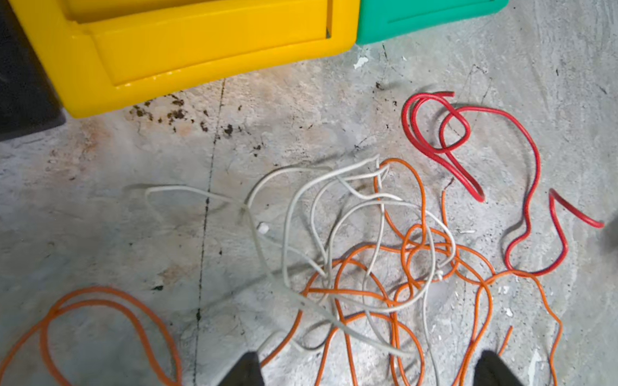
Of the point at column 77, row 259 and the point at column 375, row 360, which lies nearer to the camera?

point at column 77, row 259

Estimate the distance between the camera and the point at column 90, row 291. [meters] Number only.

0.155

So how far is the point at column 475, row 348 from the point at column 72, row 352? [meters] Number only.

0.189

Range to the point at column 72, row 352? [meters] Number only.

0.155

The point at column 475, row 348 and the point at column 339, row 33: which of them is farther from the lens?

point at column 475, row 348

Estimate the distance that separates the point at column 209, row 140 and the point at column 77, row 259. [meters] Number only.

0.065

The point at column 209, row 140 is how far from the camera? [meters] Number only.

0.179

